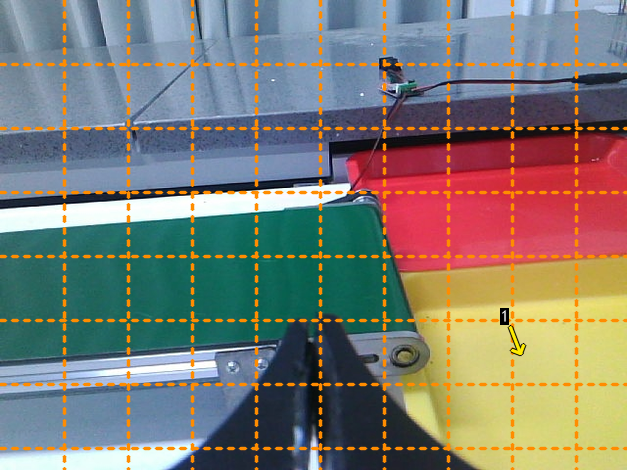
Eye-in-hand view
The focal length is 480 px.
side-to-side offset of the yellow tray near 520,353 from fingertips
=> right 0.137 m
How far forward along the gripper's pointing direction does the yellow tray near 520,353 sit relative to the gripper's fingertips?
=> 0.180 m
